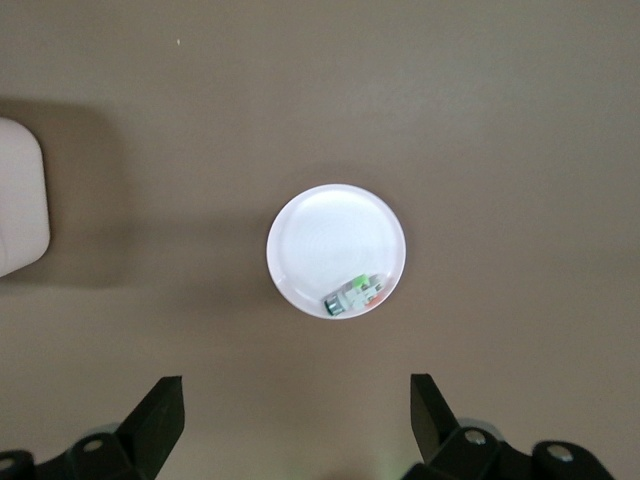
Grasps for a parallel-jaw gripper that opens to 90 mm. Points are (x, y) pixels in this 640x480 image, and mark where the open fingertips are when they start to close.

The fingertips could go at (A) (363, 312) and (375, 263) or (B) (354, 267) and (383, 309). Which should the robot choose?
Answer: B

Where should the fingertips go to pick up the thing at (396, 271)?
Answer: [[336, 278], [398, 297]]

